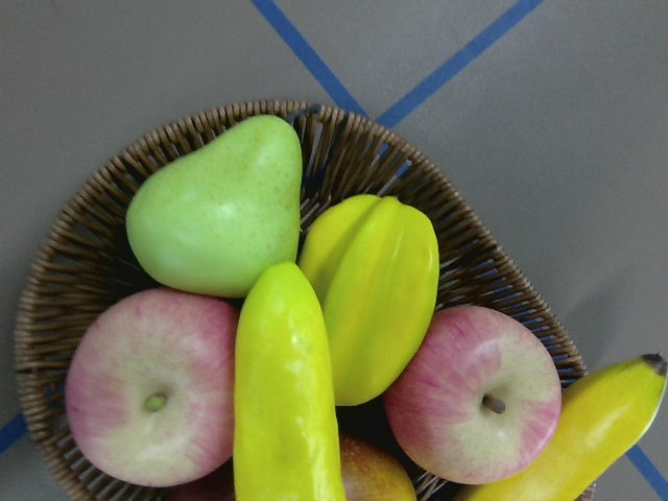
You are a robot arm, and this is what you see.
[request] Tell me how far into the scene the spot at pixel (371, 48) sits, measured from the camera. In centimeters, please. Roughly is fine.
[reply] 28 cm.
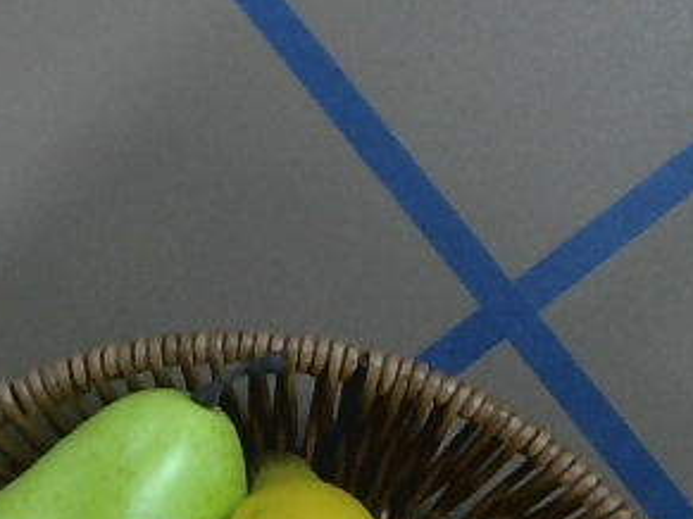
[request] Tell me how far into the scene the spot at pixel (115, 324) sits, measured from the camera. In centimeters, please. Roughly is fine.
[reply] 27 cm.
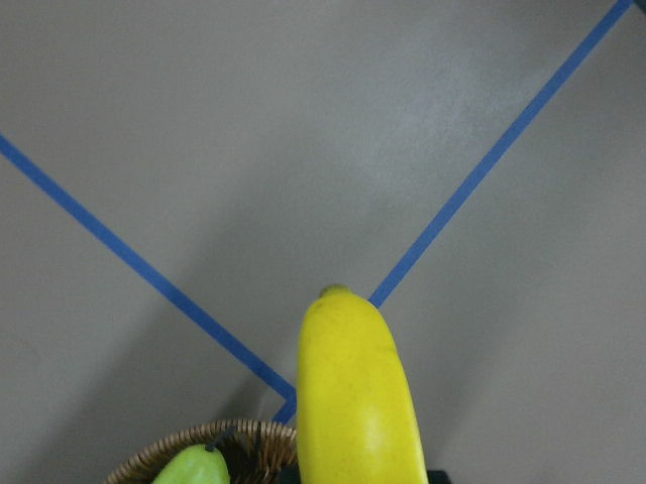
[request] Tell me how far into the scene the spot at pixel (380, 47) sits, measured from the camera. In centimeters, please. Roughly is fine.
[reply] 36 cm.
